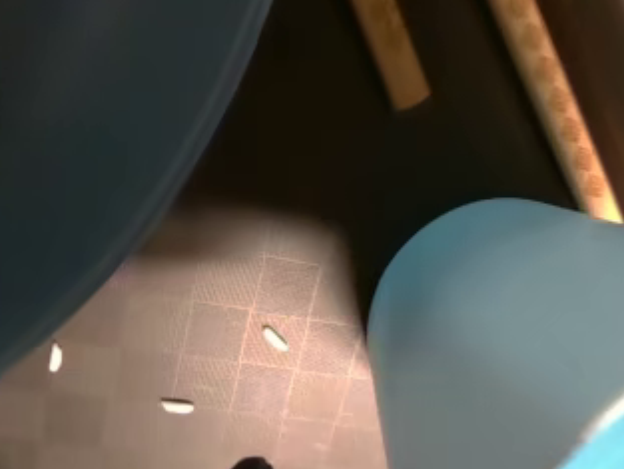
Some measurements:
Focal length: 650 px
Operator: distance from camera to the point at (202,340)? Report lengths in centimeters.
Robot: 14.0 centimeters.
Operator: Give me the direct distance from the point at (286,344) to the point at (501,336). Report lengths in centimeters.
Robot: 7.0 centimeters.
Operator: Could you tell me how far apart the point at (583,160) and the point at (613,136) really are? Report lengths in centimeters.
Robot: 0.8 centimeters.
